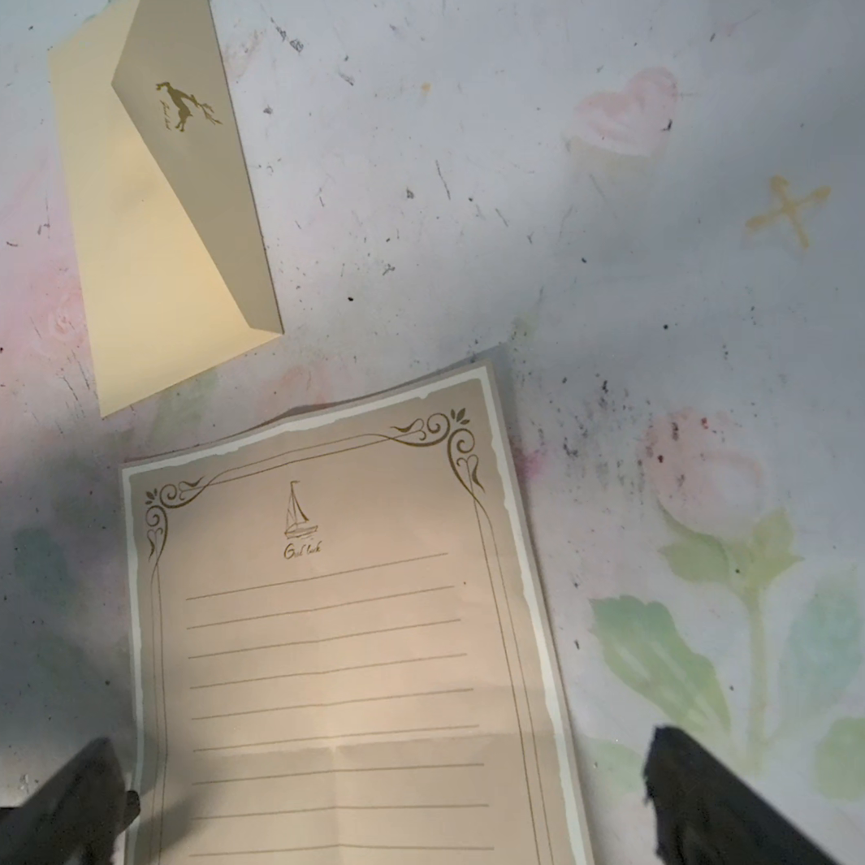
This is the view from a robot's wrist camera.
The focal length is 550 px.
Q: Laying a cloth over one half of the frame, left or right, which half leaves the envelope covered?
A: left
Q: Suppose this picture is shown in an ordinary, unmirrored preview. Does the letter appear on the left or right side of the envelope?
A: right
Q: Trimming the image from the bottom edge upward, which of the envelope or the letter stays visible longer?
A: the envelope
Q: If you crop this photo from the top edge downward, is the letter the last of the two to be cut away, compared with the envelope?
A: yes
